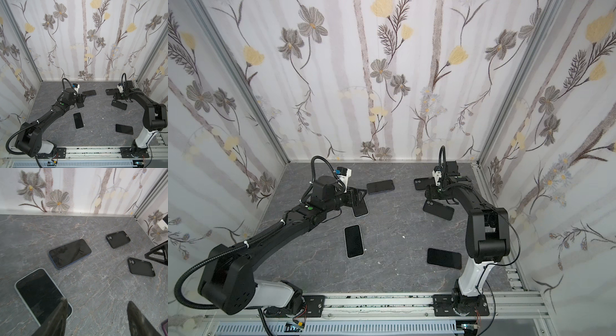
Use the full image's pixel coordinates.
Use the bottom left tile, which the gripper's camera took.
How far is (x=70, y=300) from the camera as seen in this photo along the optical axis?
280 millimetres

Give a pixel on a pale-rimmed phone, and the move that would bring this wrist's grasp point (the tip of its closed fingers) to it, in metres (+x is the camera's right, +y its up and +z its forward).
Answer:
(41, 294), offset (-0.120, -0.053, 0.169)

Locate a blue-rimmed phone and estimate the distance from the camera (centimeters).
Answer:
(69, 253), 34.6 centimeters

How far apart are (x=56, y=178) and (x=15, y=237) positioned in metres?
0.25

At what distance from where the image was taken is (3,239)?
0.32 m

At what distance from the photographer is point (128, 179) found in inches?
18.45

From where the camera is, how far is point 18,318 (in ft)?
0.78

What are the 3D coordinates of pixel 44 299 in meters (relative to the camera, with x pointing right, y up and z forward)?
(-0.097, -0.113, 0.259)

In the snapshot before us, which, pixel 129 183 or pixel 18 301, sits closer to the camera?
pixel 18 301

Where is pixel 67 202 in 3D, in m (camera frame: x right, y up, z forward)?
(-0.073, 0.220, 0.458)

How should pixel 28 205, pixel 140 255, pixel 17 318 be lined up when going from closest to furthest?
1. pixel 17 318
2. pixel 28 205
3. pixel 140 255

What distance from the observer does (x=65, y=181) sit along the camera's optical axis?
0.39m

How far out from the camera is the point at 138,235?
0.56 metres

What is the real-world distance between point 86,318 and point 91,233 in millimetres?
316

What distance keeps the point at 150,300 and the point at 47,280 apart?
0.39 m

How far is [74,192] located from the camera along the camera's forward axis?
0.43m

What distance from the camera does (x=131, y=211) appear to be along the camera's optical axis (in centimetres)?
68.0

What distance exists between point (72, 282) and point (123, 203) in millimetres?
565

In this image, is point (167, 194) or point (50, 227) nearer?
point (50, 227)
